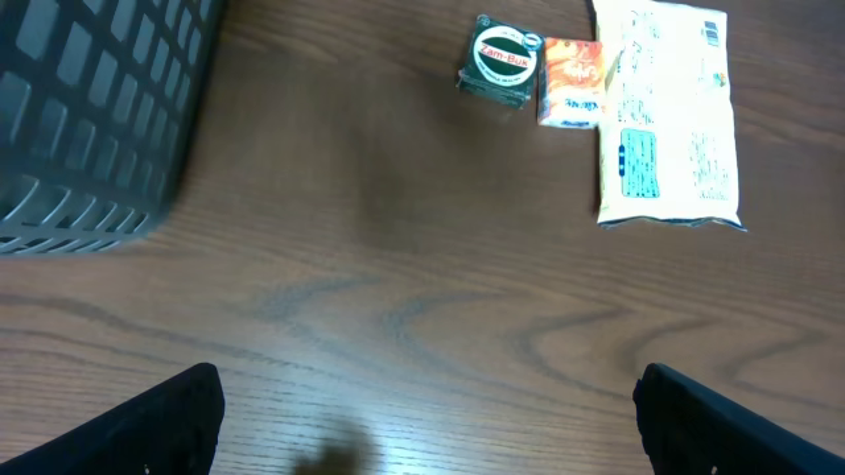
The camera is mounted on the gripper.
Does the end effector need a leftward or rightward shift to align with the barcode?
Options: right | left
right

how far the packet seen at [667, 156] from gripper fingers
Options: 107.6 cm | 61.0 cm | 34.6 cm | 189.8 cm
34.6 cm

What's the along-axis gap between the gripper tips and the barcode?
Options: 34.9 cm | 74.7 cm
34.9 cm

